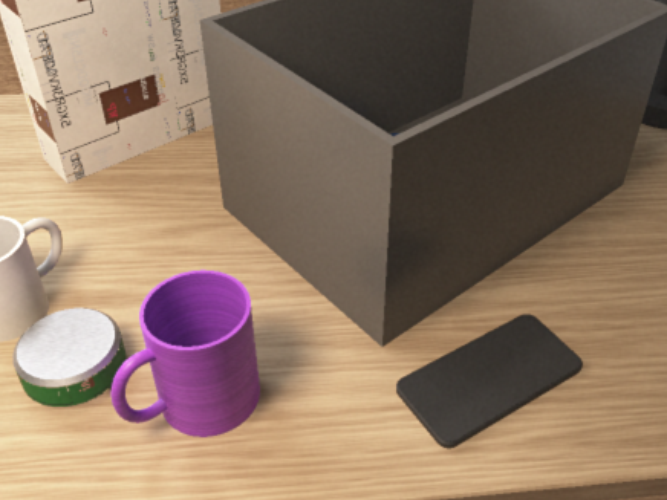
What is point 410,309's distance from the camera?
685 mm

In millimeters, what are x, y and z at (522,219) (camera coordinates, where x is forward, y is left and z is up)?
(738, -187, 30)

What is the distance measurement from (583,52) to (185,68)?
1.516 ft

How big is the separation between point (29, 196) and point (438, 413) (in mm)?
515

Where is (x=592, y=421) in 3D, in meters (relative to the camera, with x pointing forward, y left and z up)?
(0.625, -0.216, -0.143)

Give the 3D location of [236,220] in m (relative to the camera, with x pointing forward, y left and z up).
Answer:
(0.820, 0.103, 0.032)

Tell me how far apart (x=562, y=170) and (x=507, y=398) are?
24.3cm

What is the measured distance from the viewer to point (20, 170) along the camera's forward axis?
88.9 cm

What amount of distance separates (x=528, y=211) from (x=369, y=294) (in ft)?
0.64

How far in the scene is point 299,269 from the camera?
0.75 meters

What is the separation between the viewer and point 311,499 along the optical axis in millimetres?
580

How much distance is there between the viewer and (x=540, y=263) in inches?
30.15

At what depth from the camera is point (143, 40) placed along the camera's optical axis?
0.83 metres

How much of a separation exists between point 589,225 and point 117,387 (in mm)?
515

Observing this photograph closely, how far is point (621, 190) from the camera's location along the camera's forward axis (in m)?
0.86

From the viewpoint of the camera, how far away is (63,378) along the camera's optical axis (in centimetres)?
62.3

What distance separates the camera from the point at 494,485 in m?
0.58
